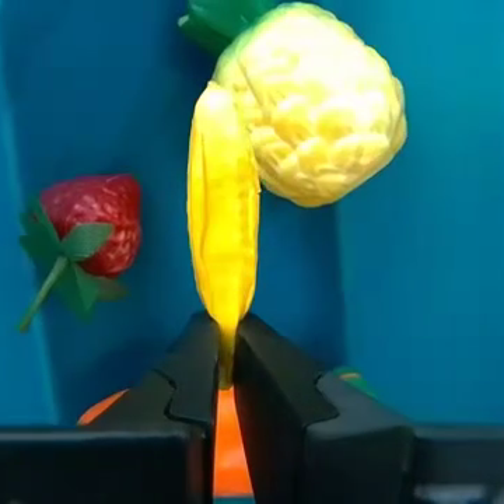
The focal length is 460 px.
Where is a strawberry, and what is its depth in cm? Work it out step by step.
Pixel: (80, 221)
Edge pixels: (80, 178), (80, 311)
Span in the image = 311 - 178 = 133 px
Actual span: about 3.7 cm
Distance = focal length * actual span / span in the image = 460 * 3.7 / 133 = 12.8 cm
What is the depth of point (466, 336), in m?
0.116
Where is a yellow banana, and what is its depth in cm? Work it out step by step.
Pixel: (223, 172)
Edge pixels: (223, 88), (223, 387)
Span in the image = 387 - 88 = 299 px
Actual span: about 6.3 cm
Distance = focal length * actual span / span in the image = 460 * 6.3 / 299 = 9.7 cm
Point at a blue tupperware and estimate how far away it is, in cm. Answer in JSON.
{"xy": [45, 88], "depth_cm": 14.1}
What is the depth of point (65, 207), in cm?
12.0
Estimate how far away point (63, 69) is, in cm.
14.1
